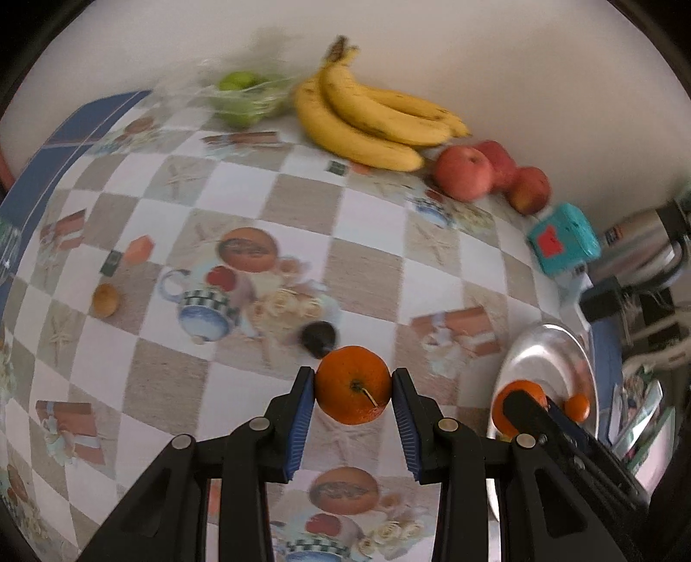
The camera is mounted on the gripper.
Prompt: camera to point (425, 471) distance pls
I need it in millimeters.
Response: Looks like 60 millimeters.

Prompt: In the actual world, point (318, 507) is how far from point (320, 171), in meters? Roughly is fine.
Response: It's about 0.30 meters.

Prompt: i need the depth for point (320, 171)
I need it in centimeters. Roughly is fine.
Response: I'd say 25 centimeters.

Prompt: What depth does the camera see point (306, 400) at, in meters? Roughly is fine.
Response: Approximately 0.10 meters.

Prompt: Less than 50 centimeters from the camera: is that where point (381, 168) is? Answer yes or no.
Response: Yes

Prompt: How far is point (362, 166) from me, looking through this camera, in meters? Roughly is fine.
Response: Approximately 0.27 meters.

